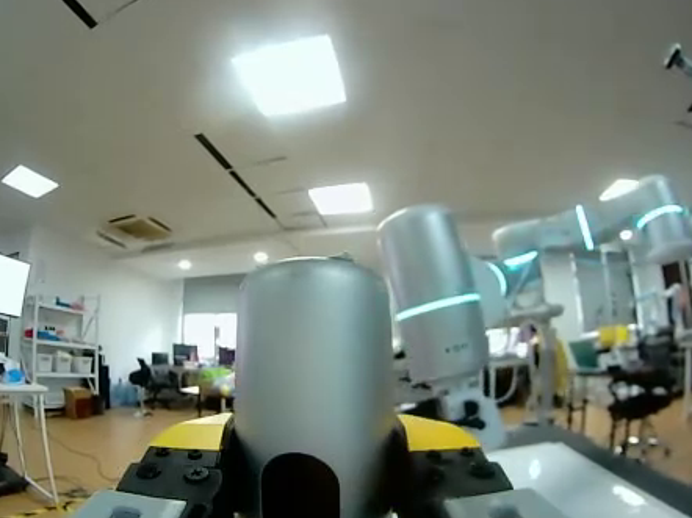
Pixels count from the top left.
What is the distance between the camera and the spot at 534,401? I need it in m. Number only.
1.940
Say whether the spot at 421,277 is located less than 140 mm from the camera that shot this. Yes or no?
no
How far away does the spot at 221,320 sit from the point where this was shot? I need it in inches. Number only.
224.9
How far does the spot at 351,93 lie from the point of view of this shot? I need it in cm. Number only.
209.2
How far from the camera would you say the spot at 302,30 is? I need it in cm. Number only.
154.5
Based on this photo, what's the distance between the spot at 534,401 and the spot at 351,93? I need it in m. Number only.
2.515
